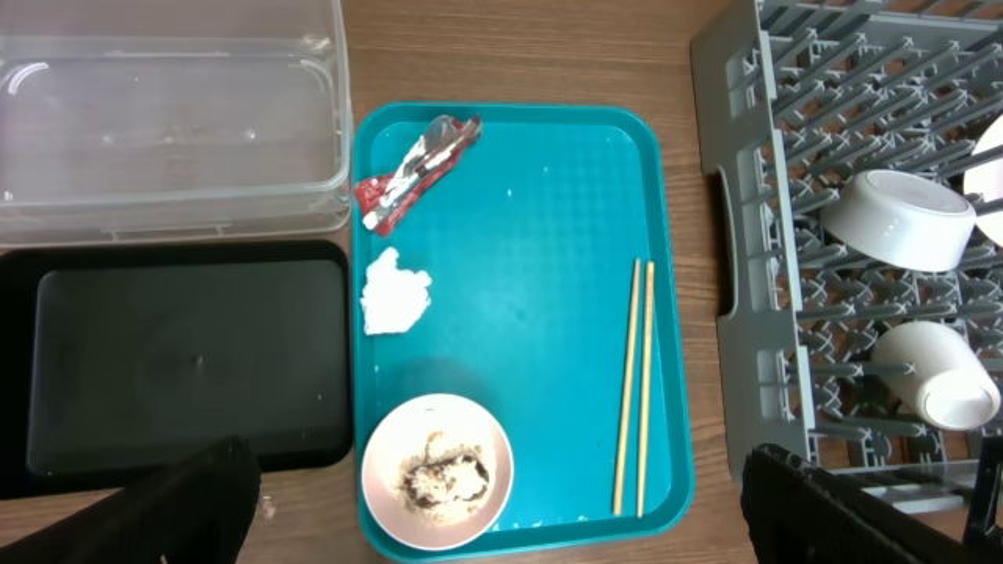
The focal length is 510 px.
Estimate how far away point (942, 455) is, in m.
0.516
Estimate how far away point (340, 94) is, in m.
0.383
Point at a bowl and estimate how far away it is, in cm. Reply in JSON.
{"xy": [433, 414], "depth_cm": 43.1}
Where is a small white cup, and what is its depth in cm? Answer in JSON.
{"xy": [948, 392], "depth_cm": 42.0}
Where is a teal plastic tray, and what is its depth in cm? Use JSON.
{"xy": [527, 232], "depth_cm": 49.7}
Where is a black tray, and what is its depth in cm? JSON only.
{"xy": [176, 350], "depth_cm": 43.0}
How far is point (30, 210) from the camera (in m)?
0.355
